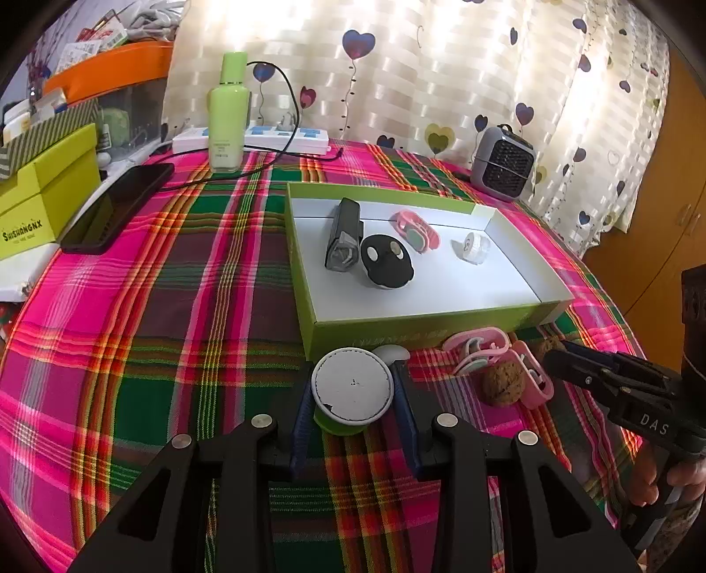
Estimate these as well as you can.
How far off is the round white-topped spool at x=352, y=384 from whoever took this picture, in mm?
104 mm.
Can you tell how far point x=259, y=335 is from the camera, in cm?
14.5 cm.
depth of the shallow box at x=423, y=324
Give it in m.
0.137 m.
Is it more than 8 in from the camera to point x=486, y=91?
Yes.
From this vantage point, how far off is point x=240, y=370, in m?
0.128 m.
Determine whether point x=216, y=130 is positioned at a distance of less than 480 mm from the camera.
Yes.
